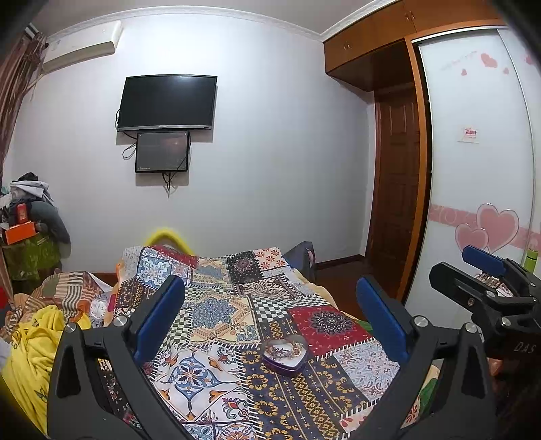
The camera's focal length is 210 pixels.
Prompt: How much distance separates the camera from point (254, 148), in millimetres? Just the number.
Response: 1584

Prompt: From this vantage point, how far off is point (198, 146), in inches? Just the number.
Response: 55.6

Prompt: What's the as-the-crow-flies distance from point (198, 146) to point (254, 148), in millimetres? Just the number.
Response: 438

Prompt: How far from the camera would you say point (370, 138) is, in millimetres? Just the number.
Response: 2036

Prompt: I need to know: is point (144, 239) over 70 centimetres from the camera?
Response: yes

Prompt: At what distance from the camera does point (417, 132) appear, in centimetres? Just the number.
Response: 146.2

